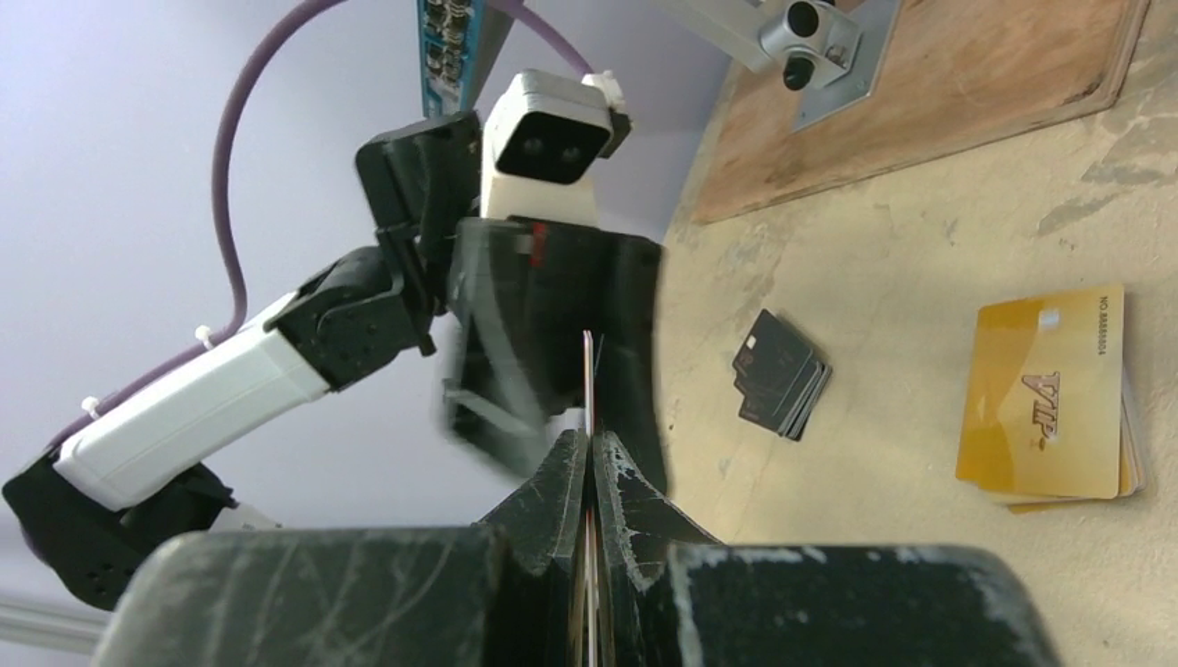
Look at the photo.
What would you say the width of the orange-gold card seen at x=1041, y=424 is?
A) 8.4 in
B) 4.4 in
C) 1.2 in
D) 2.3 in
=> D) 2.3 in
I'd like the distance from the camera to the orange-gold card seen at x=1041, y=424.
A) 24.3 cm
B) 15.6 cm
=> A) 24.3 cm
